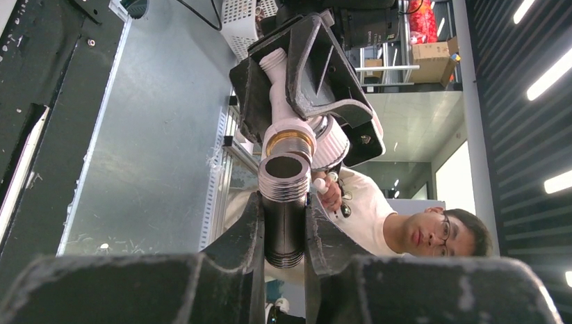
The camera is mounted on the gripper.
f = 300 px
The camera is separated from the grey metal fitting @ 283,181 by 0.106 m.
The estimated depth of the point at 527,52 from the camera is 3.044 m.
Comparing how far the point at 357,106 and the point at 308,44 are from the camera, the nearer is the point at 308,44.
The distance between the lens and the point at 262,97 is 0.196 m.
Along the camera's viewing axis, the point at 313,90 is 0.187 m out.
